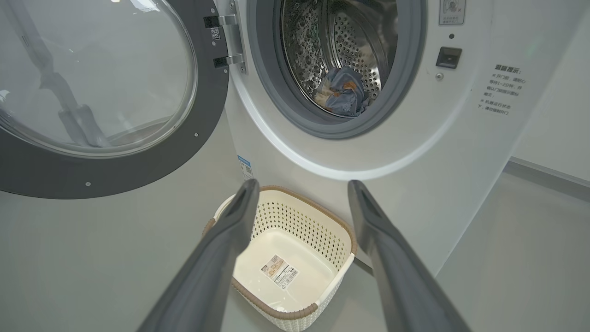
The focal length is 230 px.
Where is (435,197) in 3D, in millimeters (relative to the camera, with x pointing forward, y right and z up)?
(305, 194, -44)

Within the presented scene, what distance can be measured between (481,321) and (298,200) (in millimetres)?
427

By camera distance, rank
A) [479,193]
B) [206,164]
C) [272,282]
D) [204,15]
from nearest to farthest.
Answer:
[479,193] → [204,15] → [272,282] → [206,164]

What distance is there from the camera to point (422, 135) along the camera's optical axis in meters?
0.288

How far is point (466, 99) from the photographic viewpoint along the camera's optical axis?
0.759 feet

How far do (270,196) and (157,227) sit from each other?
0.349 meters

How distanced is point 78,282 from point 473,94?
0.811m

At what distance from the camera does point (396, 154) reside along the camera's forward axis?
0.325 meters

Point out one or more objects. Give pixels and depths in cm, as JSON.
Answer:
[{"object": "drum", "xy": [313, 50], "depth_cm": 63.9}]

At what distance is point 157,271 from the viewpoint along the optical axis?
1.729 ft

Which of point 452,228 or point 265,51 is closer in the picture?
point 452,228

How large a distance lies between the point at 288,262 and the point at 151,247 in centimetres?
35.7

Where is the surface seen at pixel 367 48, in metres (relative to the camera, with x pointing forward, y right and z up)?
(0.619, 0.205, 0.321)

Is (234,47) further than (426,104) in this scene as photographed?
Yes

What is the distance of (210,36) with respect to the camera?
0.397m

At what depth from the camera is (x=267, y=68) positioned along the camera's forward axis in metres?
0.439

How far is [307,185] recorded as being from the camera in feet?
1.611

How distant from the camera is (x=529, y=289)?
455 mm
